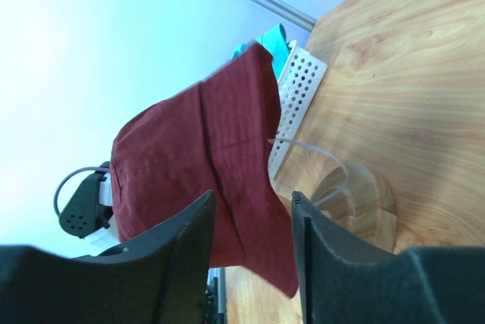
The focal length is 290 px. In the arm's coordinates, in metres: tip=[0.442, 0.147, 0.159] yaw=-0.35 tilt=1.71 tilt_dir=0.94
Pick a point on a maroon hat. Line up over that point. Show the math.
Maroon hat: at (192, 146)
Spot straight below the gripper: (458, 281)
Error right in the image ≈ -0.022 m
Error up in the image ≈ 0.057 m
Image right, in the arm's axes = (cos(yaw), sin(yaw)) = (cos(-0.35), sin(-0.35)) = (0.939, -0.343)
Image up, in the arm's axes = (-sin(yaw), cos(yaw)) = (0.343, 0.939)
Move = error right × image right + error up × image up = -0.022 × (0.939, -0.343) + 0.057 × (0.343, 0.939) = (-0.001, 0.061) m
Target = tip + move = (0.442, 0.147) + (-0.001, 0.061) = (0.441, 0.208) m
Distance to move = √((-0.001)² + 0.061²) = 0.061 m
Lined up to begin with (within 0.02 m)? 0.061 ≥ 0.02, so no
